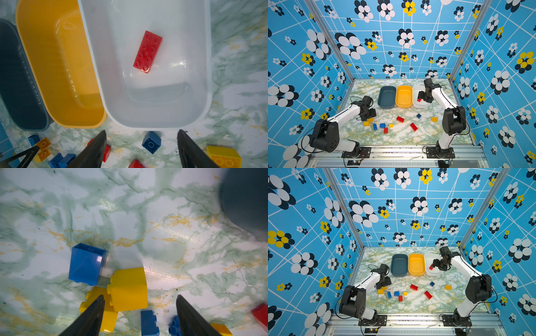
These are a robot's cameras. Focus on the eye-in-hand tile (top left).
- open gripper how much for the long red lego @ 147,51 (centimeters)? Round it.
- 3 cm
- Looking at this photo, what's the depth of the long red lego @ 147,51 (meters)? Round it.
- 0.17 m
